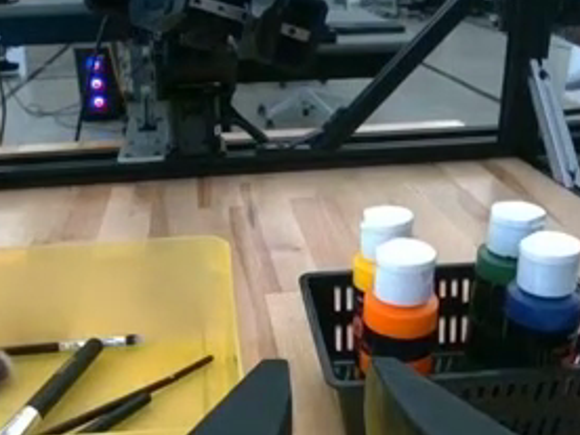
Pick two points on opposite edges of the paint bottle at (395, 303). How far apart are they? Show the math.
True size ≈ 3.2 cm
Endpoints: (367, 301), (438, 308)
Size in pixels = √((438 − 367)² + (308 − 301)²) = 71 px
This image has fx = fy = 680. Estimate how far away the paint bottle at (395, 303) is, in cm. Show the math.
Distance = focal length × true size / size in pixels = 680 × 3.2 / 71 = 30.6 cm
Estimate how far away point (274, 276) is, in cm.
51.3
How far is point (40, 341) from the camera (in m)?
0.43
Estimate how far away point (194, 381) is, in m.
0.39
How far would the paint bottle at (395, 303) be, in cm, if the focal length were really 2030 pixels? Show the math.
Distance = focal length × true size / size in pixels = 2030 × 3.2 / 71 = 91.5 cm
